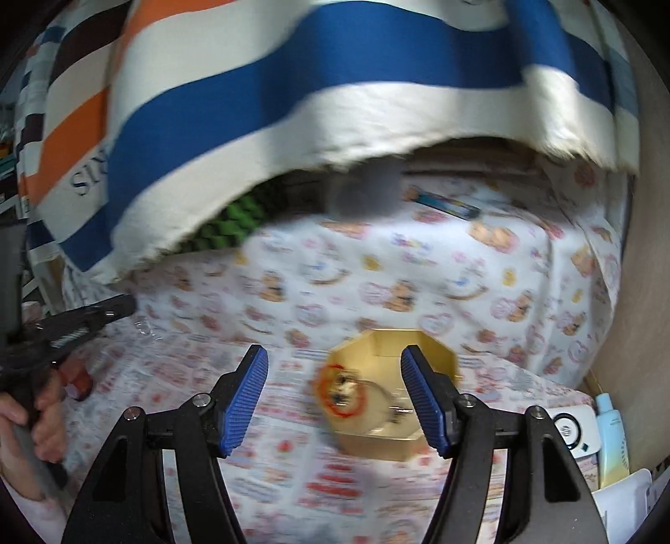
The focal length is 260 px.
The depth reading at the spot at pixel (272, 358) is 28.5 cm.
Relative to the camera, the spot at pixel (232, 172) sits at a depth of 18.1 cm.
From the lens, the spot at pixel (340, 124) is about 12.8 cm away.
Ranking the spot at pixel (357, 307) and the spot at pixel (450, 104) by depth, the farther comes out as the spot at pixel (357, 307).
